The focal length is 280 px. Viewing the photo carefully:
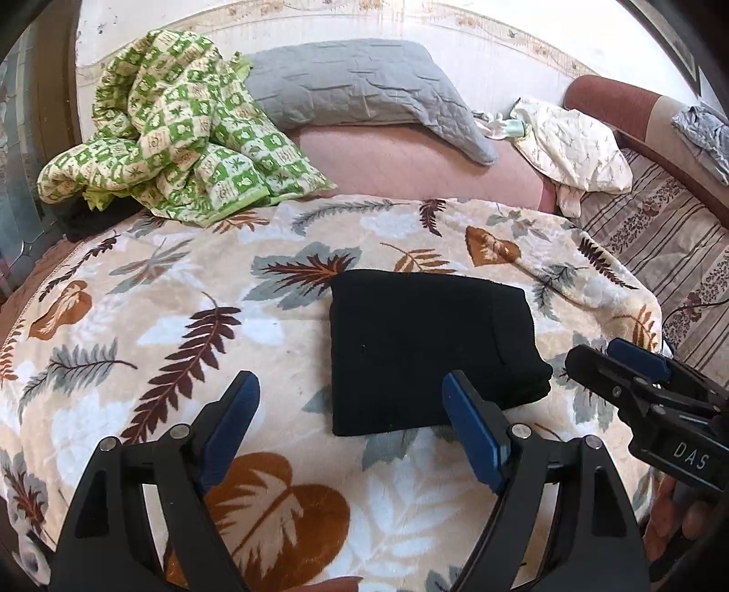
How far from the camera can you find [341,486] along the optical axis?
6.58 inches

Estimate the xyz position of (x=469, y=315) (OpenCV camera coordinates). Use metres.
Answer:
(0.109, 0.016, 0.240)

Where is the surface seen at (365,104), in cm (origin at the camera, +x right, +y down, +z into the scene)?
(3.1, -38.3, 46.3)

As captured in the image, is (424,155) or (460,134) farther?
(424,155)

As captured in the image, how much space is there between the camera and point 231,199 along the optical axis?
1.408 feet

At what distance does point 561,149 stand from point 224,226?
0.807m

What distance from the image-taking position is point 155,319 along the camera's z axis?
248 millimetres

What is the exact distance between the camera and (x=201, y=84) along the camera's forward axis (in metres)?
0.346

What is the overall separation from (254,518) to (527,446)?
17.8 centimetres

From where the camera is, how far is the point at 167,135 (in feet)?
1.073

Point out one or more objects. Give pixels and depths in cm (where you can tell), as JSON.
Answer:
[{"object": "green checked blanket", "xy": [173, 150], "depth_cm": 35.4}, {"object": "striped cover", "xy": [675, 237]}, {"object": "grey quilted pillow", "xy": [365, 91], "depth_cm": 44.2}, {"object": "cream cloth", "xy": [574, 146]}, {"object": "black pants", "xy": [428, 346], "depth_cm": 21.9}, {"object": "leaf-patterned blanket", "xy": [182, 319], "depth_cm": 26.9}]

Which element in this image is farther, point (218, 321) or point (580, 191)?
point (580, 191)

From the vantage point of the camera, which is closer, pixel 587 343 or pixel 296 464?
pixel 296 464

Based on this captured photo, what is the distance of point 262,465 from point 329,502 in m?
0.055

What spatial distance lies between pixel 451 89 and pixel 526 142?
261 mm

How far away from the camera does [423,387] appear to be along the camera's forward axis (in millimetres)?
197

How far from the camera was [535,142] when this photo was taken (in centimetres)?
53.3

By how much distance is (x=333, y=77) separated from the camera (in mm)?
435
